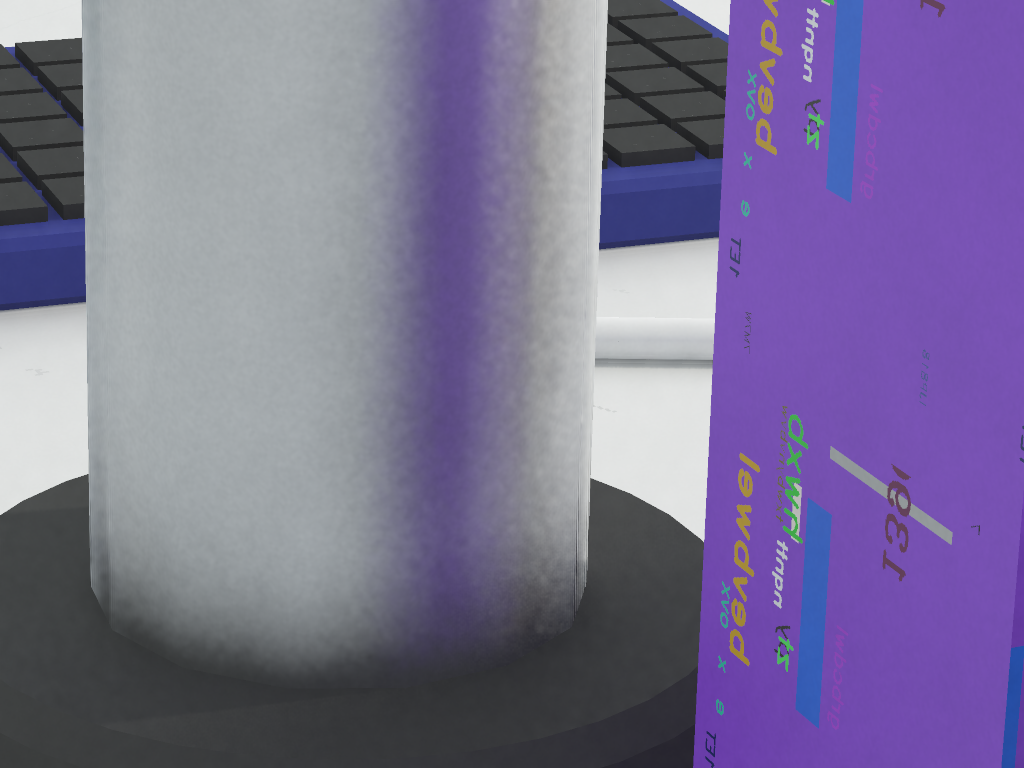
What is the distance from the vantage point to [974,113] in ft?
1.129

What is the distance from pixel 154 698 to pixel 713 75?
35.9 centimetres

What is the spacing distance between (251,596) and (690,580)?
0.067 m

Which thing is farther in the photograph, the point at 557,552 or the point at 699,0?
the point at 699,0

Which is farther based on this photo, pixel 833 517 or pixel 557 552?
pixel 557 552

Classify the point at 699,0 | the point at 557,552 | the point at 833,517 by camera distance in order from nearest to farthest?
the point at 833,517
the point at 557,552
the point at 699,0

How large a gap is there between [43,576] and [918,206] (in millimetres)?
180

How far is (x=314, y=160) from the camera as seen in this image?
0.443 m

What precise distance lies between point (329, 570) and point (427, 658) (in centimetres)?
1.8

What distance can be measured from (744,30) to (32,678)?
0.460 ft

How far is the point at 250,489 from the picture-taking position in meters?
0.460

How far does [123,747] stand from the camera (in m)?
0.454

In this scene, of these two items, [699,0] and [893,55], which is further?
[699,0]

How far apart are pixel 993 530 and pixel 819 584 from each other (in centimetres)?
3.6

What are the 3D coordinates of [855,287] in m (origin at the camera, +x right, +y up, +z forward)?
(0.034, 0.010, 0.369)

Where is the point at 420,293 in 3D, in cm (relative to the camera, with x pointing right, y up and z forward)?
(-1.1, 1.1, 45.1)

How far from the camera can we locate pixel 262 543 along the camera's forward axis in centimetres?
46.2

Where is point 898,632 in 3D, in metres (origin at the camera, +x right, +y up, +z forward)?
(0.038, -0.025, 0.370)

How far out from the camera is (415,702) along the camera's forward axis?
1.525ft

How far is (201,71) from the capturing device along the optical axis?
0.444 metres

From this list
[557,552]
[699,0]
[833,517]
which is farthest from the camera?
[699,0]

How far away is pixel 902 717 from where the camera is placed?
14.61 inches

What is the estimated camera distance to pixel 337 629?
0.465 m
